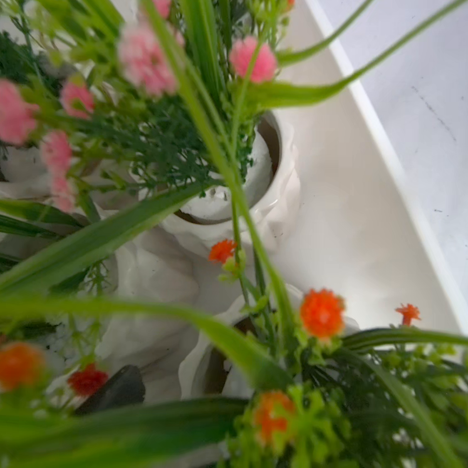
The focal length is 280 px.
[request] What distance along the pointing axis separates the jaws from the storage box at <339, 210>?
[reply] 4.8 inches.
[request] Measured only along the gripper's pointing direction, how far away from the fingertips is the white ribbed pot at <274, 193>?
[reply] 2.4 inches.
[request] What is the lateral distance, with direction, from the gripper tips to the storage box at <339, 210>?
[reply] Right 2.0 inches.
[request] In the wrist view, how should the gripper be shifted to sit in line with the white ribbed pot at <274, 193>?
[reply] Right 0.1 inches / up 1.5 inches.
